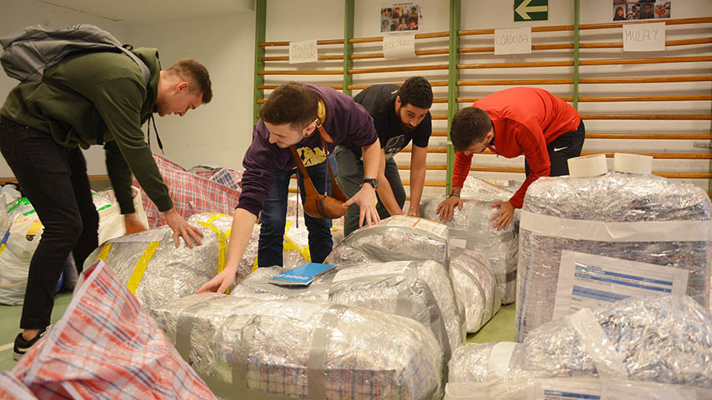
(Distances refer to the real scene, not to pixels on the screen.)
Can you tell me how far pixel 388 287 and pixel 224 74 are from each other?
3924 mm

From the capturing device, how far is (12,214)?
241cm

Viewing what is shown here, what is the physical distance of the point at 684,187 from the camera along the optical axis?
109 cm

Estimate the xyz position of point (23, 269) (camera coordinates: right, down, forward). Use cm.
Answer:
(-150, 31, 225)

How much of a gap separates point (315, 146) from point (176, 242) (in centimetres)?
55

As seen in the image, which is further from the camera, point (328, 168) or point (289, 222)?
point (289, 222)

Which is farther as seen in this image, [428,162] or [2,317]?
[428,162]

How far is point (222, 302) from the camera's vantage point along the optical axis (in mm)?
1135

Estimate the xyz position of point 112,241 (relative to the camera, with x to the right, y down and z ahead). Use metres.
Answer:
(-0.80, 0.14, 1.64)

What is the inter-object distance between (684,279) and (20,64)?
1793 millimetres

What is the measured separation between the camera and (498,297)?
2162 mm

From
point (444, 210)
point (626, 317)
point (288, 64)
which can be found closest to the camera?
point (626, 317)

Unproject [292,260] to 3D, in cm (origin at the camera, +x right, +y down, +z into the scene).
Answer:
(-26, 25, 202)

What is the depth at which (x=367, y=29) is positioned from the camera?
421 centimetres

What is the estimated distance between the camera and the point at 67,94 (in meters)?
1.45

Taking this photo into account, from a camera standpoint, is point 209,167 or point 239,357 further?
point 209,167

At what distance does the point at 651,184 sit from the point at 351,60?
341 cm

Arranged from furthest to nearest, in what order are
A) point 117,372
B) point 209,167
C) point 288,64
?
point 288,64 > point 209,167 > point 117,372

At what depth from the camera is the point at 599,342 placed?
883mm

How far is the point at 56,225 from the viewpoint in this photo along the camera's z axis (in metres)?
1.49

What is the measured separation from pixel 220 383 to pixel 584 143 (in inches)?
132

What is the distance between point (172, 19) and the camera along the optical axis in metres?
4.81

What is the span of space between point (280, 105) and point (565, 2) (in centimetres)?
306
